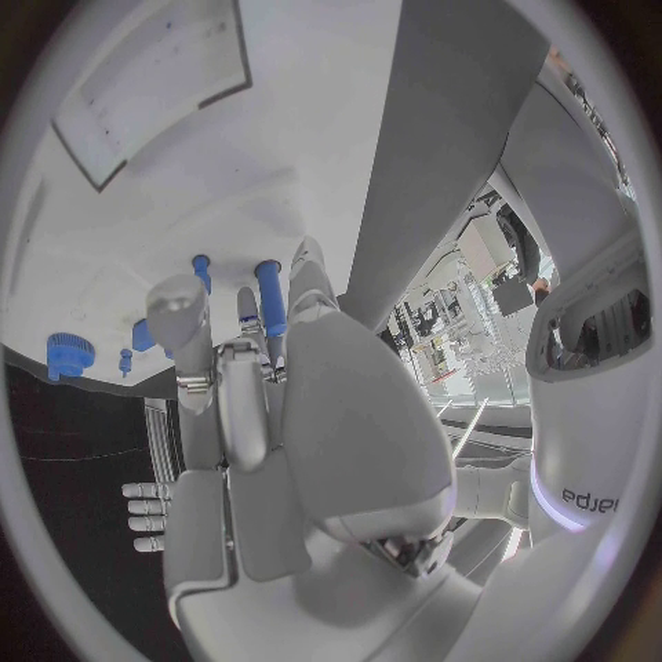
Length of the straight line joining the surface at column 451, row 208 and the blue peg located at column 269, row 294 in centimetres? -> 22.4 cm
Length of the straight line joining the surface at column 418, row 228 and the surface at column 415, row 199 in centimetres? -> 5.0 cm
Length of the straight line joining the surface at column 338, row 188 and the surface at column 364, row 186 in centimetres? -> 2.2 cm
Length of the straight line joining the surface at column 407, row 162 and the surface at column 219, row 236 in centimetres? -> 13.5 cm
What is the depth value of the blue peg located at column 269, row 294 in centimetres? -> 12.6 cm
